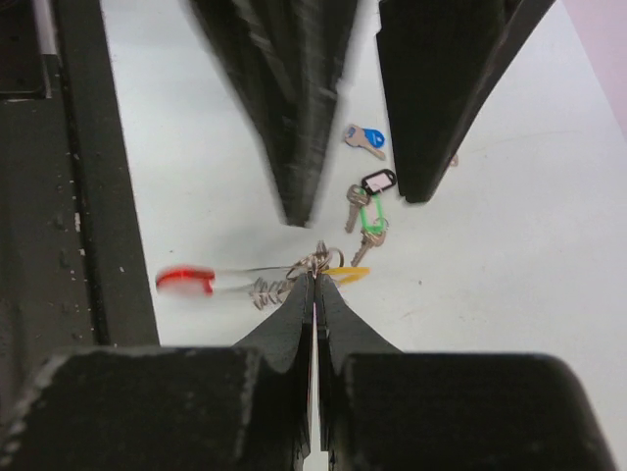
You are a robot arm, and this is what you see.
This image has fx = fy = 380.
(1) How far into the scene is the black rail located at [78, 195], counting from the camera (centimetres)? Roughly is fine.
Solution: 30 cm
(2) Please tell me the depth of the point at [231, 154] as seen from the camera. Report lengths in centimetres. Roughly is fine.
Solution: 36 cm
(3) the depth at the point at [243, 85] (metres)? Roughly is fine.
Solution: 0.11 m
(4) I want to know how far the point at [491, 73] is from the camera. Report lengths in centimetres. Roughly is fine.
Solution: 11 cm
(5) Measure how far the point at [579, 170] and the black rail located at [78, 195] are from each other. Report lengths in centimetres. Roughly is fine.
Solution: 60 cm
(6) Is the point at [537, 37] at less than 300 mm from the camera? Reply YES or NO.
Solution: NO
